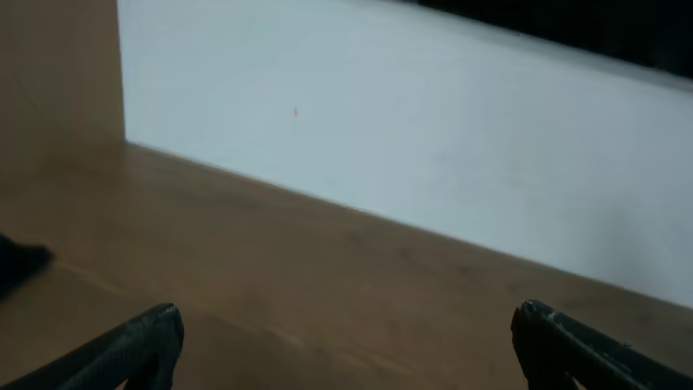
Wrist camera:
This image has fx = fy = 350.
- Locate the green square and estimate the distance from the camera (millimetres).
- not in frame
- How far off is the surface at 649,322 from whoever took this picture? [millimetres]
- about 614 mm
- Find the white wall and give the pixel.
- 412,141
